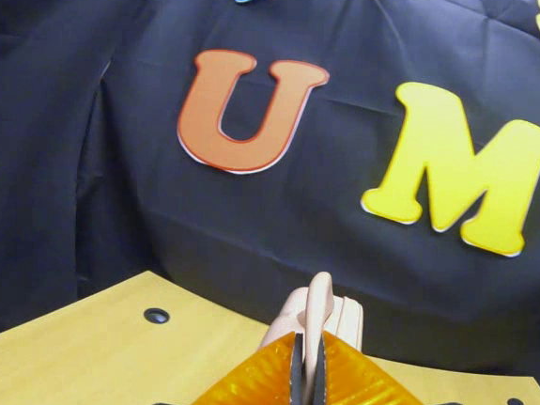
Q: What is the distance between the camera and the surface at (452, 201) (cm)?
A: Relative to the camera, the surface at (452, 201) sits at a depth of 44.9 centimeters.
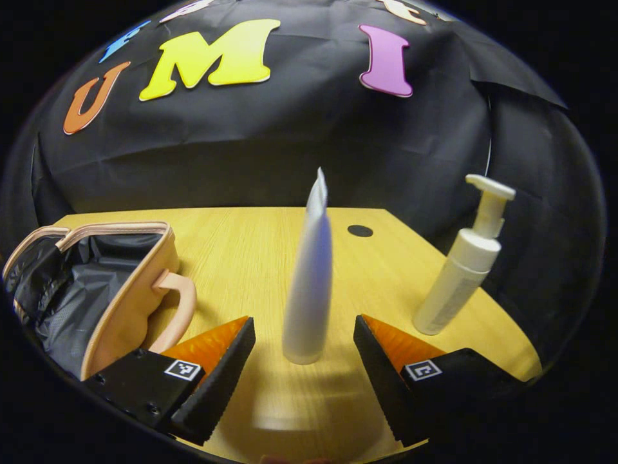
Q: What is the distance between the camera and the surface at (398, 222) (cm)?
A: Relative to the camera, the surface at (398, 222) sits at a depth of 46.7 centimeters.
